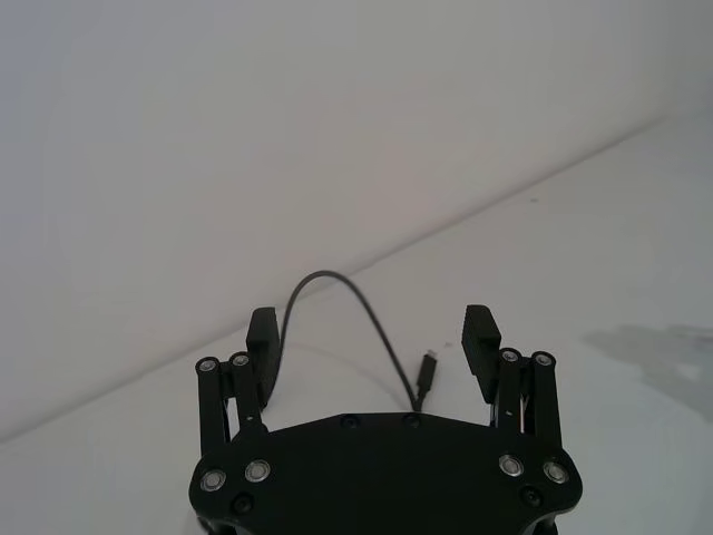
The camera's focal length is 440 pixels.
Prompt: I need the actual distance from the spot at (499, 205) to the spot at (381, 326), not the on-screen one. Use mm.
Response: The real-world distance between the spot at (499, 205) and the spot at (381, 326) is approximately 280 millimeters.

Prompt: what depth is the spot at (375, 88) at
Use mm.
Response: From the viewpoint of this photo, the spot at (375, 88) is 413 millimeters away.

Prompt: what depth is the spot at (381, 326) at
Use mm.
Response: The depth of the spot at (381, 326) is 398 millimeters.

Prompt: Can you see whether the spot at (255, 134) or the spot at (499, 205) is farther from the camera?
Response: Between the spot at (499, 205) and the spot at (255, 134), the one that lies farther from the camera is the spot at (499, 205).

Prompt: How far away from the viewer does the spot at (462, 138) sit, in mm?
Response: The spot at (462, 138) appears at a camera distance of 504 millimeters.

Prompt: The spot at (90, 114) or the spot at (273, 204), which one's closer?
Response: Weighing the spot at (273, 204) against the spot at (90, 114) for camera distance, the nearer is the spot at (90, 114).

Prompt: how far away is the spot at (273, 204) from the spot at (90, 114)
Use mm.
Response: The 3D distance between the spot at (90, 114) and the spot at (273, 204) comes to 150 millimeters.

